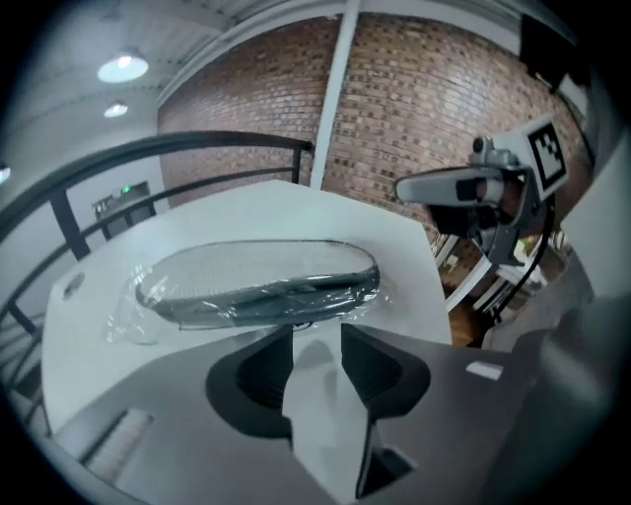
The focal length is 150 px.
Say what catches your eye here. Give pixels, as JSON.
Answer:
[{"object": "bag", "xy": [126, 318]}]

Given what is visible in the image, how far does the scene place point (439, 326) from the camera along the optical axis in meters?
0.141

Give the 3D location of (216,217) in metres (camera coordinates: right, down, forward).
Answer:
(-0.219, -0.077, 0.294)

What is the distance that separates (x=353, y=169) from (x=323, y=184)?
312mm

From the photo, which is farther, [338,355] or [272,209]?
[272,209]

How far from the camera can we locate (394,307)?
16.4 centimetres

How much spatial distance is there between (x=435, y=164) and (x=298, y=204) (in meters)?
1.154

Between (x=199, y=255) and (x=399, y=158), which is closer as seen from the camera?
(x=199, y=255)

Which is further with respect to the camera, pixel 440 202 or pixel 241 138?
pixel 241 138

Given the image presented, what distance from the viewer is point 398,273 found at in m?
0.215

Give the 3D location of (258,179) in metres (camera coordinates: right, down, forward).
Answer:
(-0.645, -0.848, 1.569)

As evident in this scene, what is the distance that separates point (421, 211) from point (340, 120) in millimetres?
994

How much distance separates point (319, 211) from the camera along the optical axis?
37.6 centimetres

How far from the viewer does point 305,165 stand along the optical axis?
128.8cm

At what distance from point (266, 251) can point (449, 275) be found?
1681mm

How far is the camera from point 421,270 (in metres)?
0.227

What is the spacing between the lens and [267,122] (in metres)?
1.220

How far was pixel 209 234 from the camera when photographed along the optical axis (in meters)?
0.241
